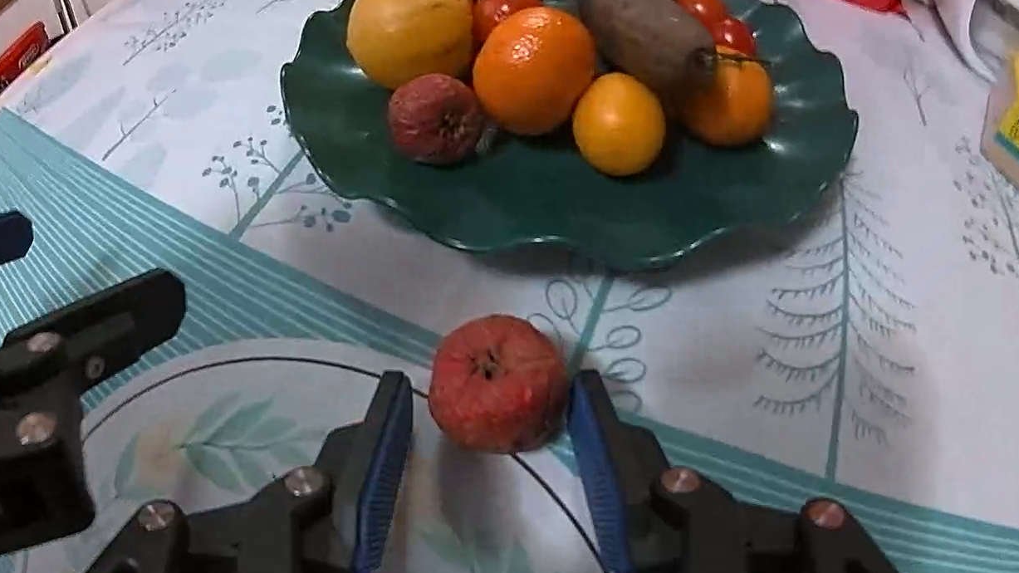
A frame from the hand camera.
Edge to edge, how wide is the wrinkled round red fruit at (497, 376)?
3.1 cm
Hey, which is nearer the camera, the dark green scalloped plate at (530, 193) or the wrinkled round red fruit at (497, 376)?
The wrinkled round red fruit, by the look of it.
